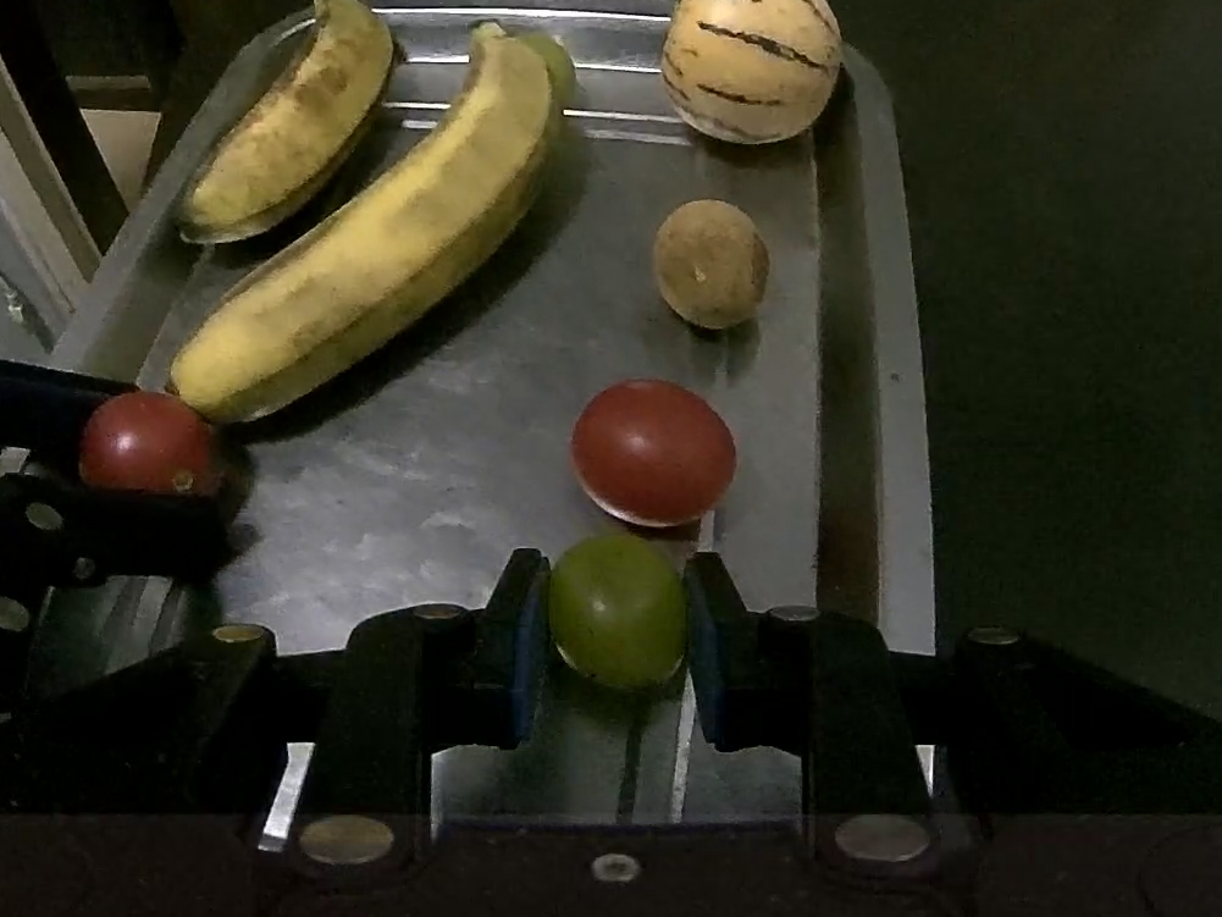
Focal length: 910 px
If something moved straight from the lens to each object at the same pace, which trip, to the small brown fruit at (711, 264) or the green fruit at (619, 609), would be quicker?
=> the green fruit
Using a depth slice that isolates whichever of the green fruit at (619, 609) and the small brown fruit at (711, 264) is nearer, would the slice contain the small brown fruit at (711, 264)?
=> no
